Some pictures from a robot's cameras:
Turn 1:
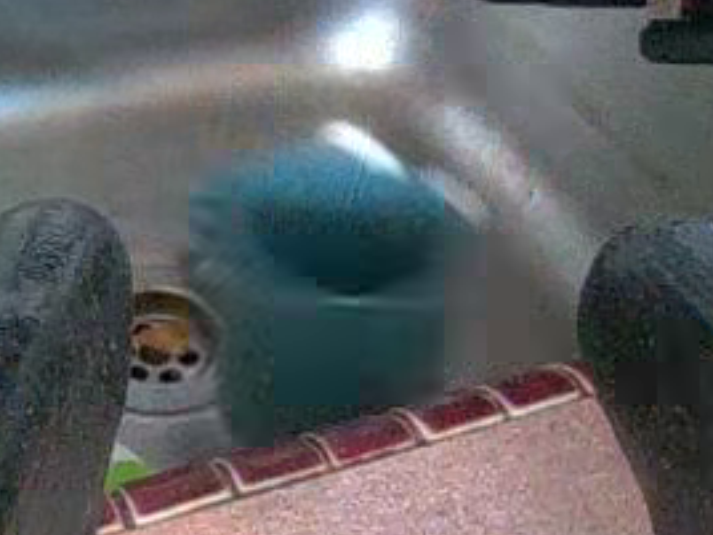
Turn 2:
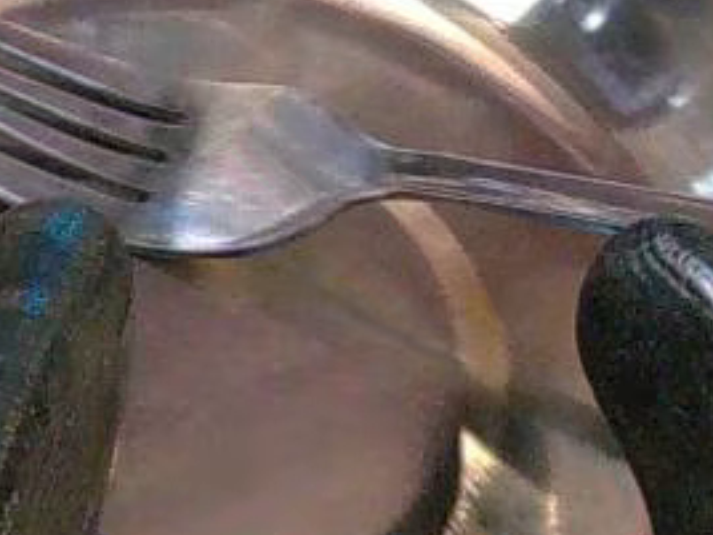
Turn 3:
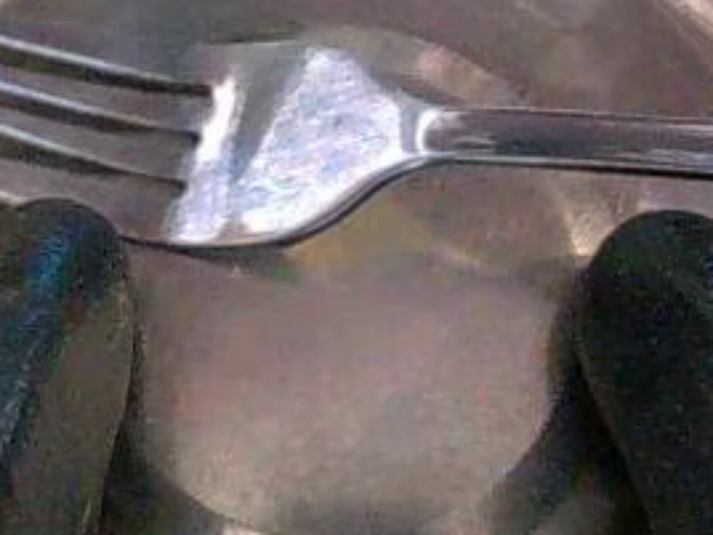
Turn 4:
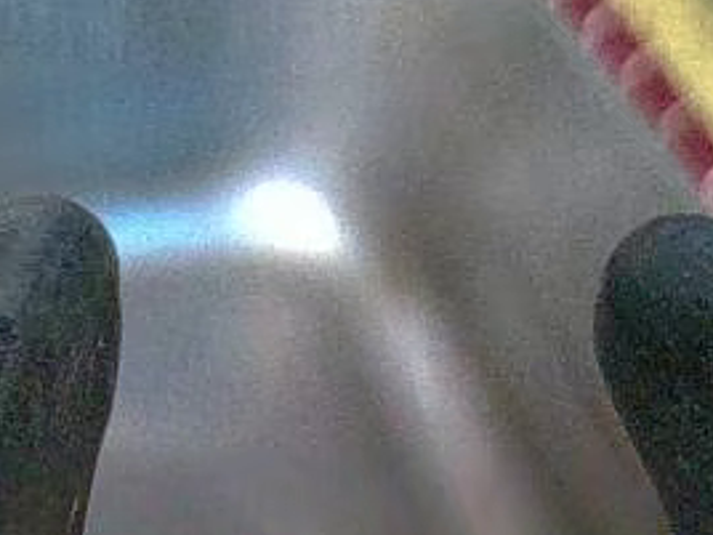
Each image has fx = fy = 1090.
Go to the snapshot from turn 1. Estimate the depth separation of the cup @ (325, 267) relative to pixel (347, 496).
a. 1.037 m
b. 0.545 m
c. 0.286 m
c
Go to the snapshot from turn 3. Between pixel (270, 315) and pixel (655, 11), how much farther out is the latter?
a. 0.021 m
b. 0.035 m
a
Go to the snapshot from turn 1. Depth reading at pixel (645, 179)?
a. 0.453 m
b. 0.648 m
a
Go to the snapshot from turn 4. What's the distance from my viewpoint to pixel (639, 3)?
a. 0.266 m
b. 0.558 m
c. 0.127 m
a
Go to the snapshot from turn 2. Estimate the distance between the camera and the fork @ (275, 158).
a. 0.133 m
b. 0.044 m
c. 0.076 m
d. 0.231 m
a
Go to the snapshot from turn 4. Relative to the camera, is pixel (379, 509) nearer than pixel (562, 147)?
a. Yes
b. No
b
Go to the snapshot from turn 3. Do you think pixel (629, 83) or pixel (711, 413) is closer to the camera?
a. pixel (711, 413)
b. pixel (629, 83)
a
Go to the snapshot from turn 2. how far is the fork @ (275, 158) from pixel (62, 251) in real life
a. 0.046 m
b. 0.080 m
a
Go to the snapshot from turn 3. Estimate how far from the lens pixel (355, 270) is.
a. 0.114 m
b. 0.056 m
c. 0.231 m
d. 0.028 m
a
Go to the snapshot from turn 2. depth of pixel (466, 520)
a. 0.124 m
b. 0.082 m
a
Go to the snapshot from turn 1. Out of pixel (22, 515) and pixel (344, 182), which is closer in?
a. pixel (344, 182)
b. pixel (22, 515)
b
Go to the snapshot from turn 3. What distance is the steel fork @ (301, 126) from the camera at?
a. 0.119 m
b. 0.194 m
a
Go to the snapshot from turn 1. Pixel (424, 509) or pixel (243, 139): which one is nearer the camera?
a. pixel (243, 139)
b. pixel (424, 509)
b
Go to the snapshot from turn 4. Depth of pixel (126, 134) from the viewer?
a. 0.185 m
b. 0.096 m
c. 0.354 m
c
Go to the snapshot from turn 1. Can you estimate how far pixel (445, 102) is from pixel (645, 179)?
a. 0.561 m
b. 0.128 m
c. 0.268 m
b
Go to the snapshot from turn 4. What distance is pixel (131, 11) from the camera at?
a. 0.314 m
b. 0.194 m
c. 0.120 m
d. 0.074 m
a
